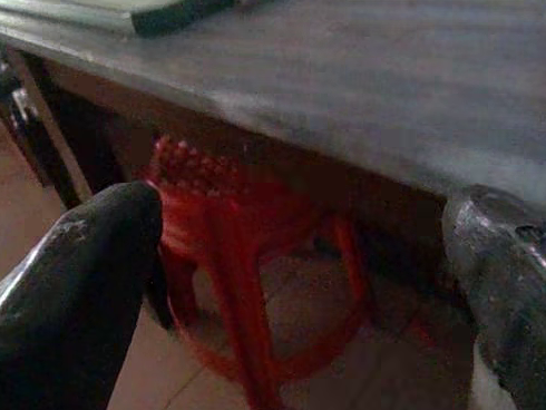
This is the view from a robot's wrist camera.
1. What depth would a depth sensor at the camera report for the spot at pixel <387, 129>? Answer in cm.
around 22.3 cm
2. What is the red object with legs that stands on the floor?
A stool
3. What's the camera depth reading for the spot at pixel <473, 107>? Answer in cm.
around 22.5 cm
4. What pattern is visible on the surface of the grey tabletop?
Streaks resembling wood grain
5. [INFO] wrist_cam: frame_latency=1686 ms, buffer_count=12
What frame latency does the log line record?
1686 ms
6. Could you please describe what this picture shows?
The picture shows a red stool on a tiled floor beneath a grey table, with two dark gripper fingers at the left and right edges.
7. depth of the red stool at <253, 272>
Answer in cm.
around 63.0 cm
